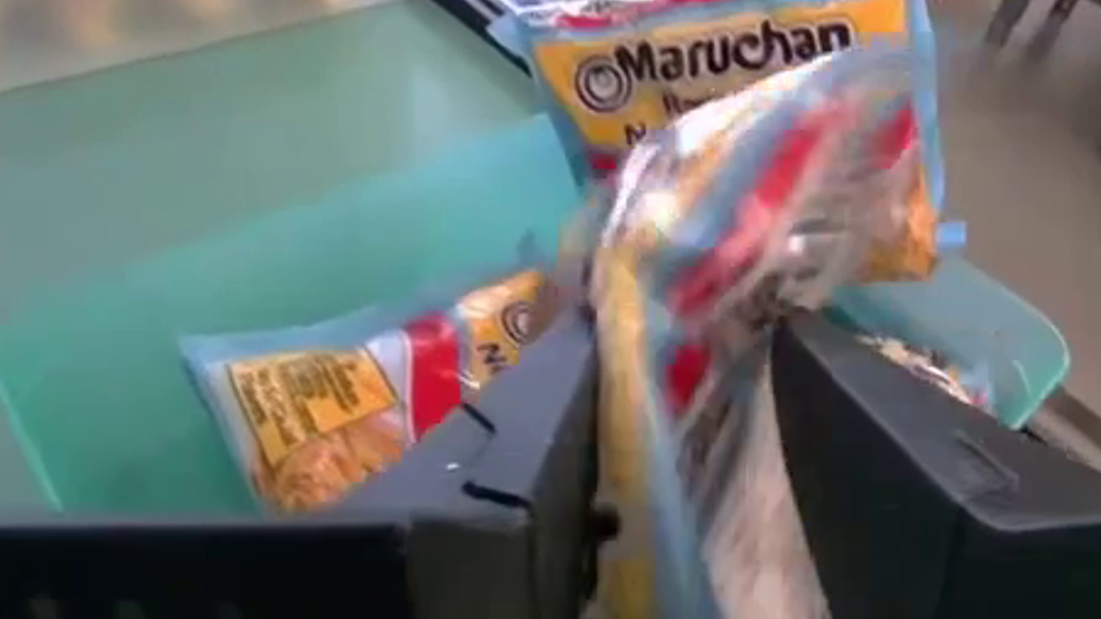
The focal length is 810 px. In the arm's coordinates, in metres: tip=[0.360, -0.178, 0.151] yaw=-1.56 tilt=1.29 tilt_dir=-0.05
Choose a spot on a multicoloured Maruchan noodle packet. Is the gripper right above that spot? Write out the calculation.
Multicoloured Maruchan noodle packet: pixel (696, 267)
Where the gripper would land: (711, 356)
Offset right in the image ≈ -0.004 m
Offset up in the image ≈ 0.003 m
Image right, in the arm's axes = (cos(yaw), sin(yaw)) = (cos(-1.56), sin(-1.56)) = (0.011, -1.000)
Image up, in the arm's axes = (-sin(yaw), cos(yaw)) = (1.000, 0.011)
Move = offset right * image right + offset up * image up = -0.004 * (0.011, -1.000) + 0.003 * (1.000, 0.011) = (0.003, 0.004) m
Target = tip + move = (0.360, -0.178) + (0.003, 0.004) = (0.363, -0.174) m
Length of the move = sqrt(0.003^2 + 0.004^2) = 0.005 m
Lined up (within 0.02 m)? 0.005 < 0.02, so yes
